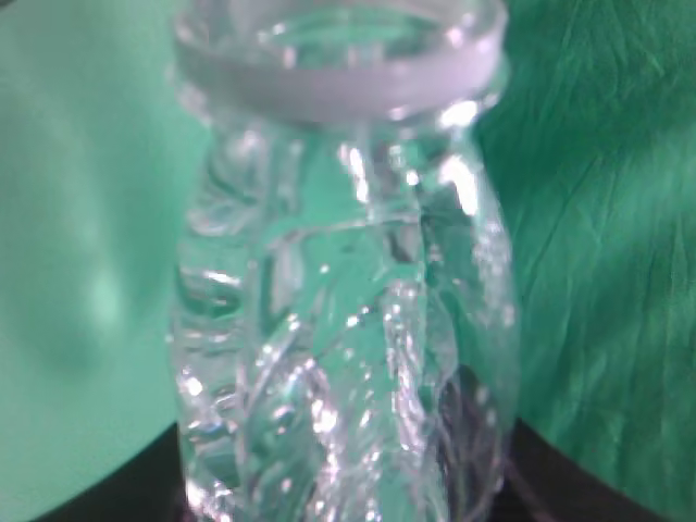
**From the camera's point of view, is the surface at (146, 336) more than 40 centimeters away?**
nope

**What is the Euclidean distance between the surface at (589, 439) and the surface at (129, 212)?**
31.7 centimeters

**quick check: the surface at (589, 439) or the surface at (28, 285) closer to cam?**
the surface at (28, 285)

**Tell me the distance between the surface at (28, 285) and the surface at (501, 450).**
13.9 centimeters

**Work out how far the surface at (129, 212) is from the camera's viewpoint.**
18.5 centimeters

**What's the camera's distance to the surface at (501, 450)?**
8.2 centimeters

